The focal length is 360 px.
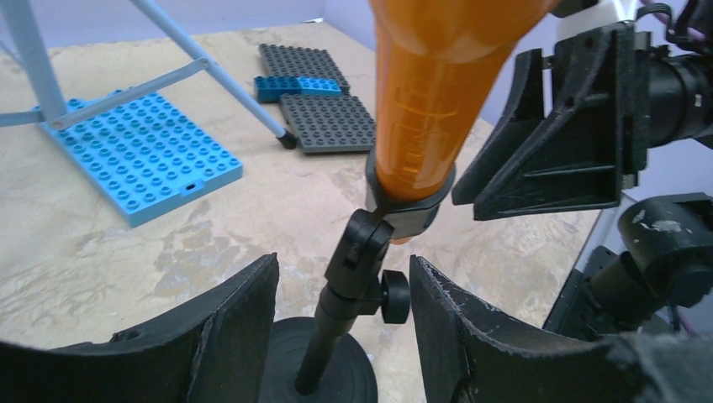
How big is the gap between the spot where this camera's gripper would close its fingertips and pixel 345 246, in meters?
0.007

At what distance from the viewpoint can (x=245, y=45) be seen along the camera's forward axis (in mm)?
656

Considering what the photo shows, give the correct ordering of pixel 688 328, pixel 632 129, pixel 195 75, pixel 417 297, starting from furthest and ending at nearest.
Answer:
pixel 195 75 → pixel 688 328 → pixel 632 129 → pixel 417 297

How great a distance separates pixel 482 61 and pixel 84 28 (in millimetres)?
663

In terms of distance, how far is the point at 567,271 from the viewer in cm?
45.2

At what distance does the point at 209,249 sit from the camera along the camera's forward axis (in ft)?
1.114

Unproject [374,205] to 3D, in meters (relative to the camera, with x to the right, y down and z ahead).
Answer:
(0.005, 0.000, 0.159)

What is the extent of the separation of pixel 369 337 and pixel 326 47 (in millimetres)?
617

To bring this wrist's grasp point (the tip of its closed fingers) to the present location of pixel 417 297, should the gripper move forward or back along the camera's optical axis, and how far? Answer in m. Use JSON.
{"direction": "back", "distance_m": 0.022}

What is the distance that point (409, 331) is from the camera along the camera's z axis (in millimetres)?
335

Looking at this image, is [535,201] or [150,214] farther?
[150,214]

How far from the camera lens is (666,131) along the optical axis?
22.2cm

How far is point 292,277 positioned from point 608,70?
28.7cm

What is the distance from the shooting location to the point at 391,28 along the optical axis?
83mm

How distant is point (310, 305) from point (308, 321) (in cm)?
2.4

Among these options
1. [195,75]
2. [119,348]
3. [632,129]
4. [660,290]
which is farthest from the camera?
[195,75]

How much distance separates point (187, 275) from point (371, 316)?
16.8 centimetres

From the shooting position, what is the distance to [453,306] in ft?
0.300

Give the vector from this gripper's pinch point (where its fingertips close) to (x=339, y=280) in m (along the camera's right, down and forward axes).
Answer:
(-0.002, 0.009, 0.011)

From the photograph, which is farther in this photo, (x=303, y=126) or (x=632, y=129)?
(x=303, y=126)

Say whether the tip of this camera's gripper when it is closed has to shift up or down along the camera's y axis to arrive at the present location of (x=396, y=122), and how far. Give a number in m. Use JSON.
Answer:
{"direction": "up", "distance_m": 0.050}

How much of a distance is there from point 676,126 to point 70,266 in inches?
17.77

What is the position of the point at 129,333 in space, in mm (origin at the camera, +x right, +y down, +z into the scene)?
(-49, 27, 75)

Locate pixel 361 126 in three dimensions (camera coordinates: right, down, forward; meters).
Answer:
(0.000, -0.113, 0.523)

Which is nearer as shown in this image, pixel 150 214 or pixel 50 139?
pixel 150 214

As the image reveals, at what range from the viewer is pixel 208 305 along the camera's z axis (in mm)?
92

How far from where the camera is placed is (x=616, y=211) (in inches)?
22.91
